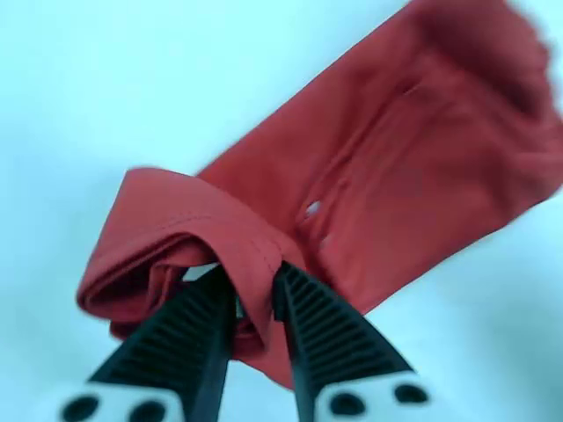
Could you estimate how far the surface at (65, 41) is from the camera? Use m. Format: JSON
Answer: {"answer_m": 0.240}
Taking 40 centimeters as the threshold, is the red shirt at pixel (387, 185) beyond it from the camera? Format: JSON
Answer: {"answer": false}
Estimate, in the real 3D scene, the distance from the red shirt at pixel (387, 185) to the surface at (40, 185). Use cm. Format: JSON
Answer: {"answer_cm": 22.0}
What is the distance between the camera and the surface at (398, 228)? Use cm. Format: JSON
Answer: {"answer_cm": 22.7}
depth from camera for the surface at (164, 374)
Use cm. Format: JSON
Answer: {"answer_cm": 8.4}
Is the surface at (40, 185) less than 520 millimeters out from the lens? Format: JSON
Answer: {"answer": true}
